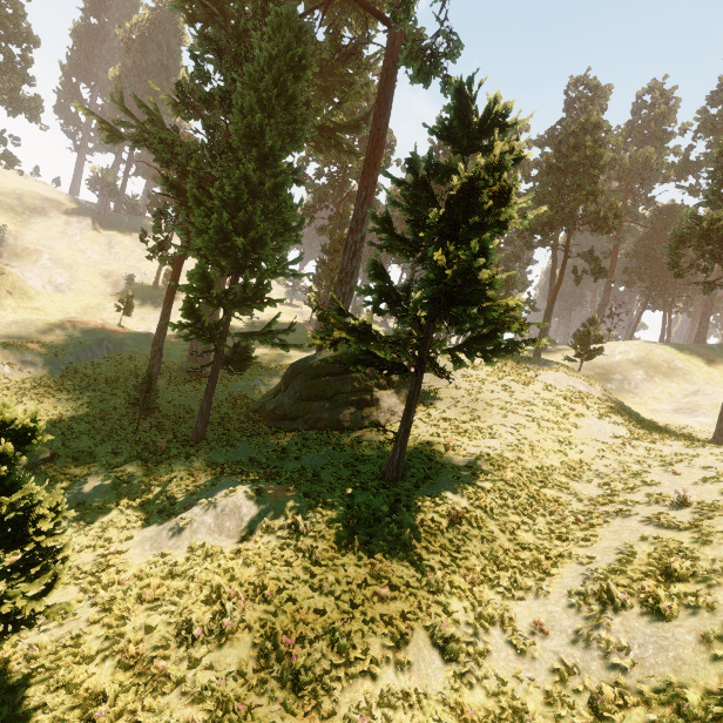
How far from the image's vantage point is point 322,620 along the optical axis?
9119 mm

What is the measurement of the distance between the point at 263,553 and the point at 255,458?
8.43 meters

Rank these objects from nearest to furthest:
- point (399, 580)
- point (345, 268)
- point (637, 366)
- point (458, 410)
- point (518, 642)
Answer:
point (518, 642), point (399, 580), point (458, 410), point (345, 268), point (637, 366)

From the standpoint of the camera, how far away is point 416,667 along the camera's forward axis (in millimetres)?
8828

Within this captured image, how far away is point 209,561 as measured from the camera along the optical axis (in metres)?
11.5

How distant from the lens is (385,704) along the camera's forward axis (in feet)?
25.9

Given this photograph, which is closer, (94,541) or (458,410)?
(94,541)

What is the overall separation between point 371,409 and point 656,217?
62.5 meters

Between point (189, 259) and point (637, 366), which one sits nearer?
point (637, 366)

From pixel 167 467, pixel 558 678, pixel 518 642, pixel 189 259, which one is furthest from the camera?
pixel 189 259

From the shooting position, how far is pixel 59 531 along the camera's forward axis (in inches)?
570

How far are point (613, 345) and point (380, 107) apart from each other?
3714 cm

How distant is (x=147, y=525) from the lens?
1466 cm

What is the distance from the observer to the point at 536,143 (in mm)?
51439

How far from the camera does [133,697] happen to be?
7401 millimetres

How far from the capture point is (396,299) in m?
15.9

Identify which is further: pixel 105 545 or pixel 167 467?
pixel 167 467

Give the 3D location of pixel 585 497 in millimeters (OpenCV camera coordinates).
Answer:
(9212, 5582, 15649)

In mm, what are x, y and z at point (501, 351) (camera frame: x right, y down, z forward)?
(5918, -431, 15911)

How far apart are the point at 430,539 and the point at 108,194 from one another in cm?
8714

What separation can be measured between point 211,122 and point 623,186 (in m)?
63.8

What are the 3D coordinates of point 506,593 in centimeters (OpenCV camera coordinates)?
(416, 666, 1093)

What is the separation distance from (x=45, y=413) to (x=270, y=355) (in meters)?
20.5
